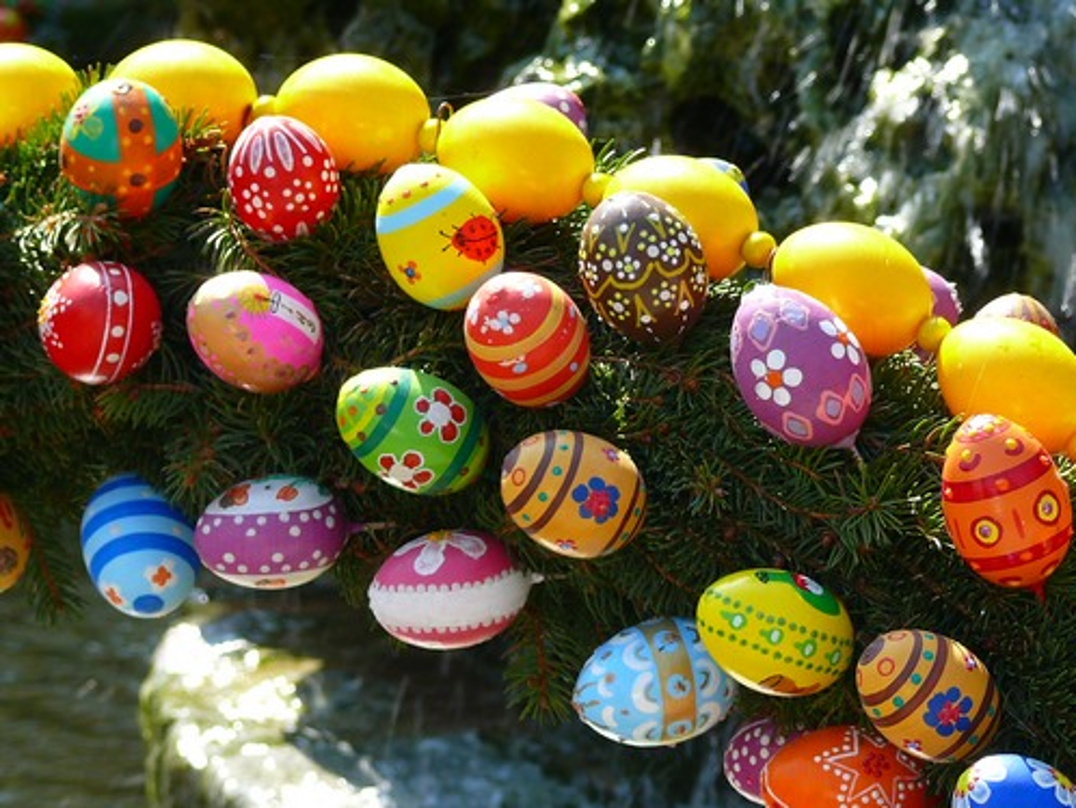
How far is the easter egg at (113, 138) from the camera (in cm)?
258.0
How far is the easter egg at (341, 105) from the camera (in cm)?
261.0
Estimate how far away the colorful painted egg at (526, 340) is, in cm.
252.0
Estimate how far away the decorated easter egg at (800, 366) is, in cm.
245.0
